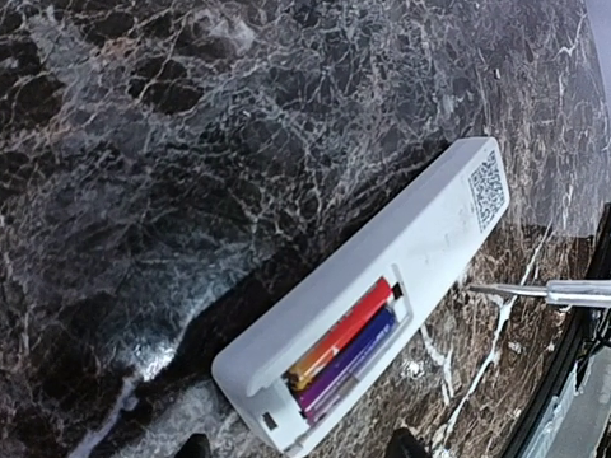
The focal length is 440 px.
distance camera the point at <443, 93>
Give it in millimeters. Answer in JSON. Answer: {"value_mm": 185}
I want to know how far the point at <225, 360> is from the point at <565, 135>. Give it in millimeters. Answer in JSON. Answer: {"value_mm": 337}
Depth reading at the point at <547, 415>? Give it in millimeters. Answer in JSON. Answer: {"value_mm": 335}
Estimate how far from the lens the point at <602, 139> is. Give it in millimeters. Answer in JSON. Answer: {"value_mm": 435}
